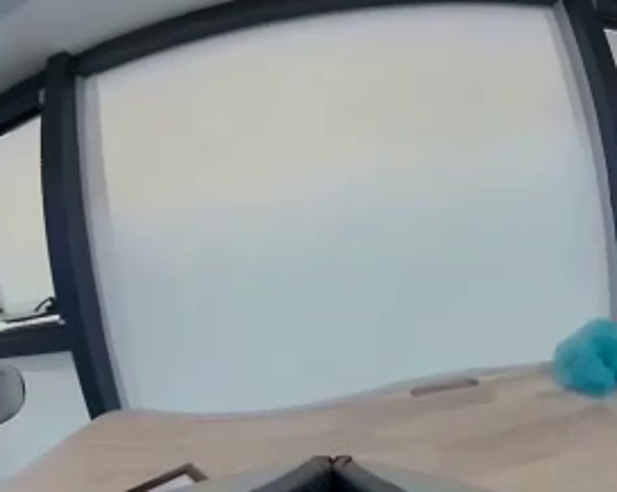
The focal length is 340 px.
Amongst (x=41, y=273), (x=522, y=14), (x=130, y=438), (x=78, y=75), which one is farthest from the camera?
(x=41, y=273)

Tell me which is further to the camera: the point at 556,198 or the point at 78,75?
the point at 78,75

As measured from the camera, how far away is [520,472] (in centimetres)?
25.5

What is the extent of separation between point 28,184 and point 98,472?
3.650ft

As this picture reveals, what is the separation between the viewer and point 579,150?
808mm

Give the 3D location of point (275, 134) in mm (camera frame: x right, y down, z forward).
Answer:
(-88, -294, 896)

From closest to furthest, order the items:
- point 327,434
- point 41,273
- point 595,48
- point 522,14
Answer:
1. point 327,434
2. point 595,48
3. point 522,14
4. point 41,273

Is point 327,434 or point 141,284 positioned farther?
point 141,284

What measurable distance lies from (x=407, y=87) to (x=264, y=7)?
0.446 metres

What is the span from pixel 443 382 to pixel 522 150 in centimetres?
68.5

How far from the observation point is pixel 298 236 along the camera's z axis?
0.883m

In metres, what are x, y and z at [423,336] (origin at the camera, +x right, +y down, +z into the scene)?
(0.300, 0.237, 0.844)

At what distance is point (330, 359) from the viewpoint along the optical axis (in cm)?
86.8

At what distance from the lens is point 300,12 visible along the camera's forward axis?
0.882 meters

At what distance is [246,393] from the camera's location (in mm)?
891

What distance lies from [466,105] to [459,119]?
47mm

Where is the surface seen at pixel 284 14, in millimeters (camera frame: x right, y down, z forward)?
(-76, -648, 882)

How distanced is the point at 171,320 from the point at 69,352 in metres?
0.385

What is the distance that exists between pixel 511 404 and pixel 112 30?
128.8 cm

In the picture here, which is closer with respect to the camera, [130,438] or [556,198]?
[130,438]

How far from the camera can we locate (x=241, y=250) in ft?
2.947

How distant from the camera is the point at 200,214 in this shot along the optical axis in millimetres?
913

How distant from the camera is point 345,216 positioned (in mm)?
872
